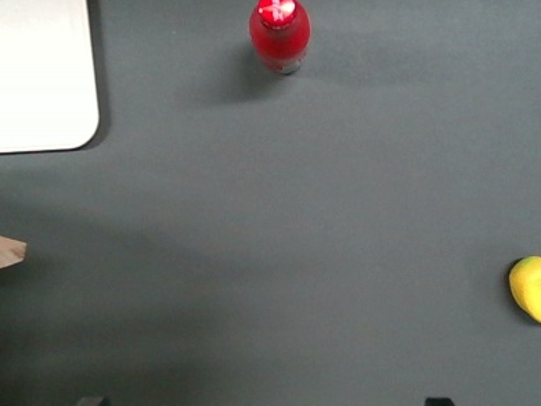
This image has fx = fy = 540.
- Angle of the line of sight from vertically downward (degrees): 6°
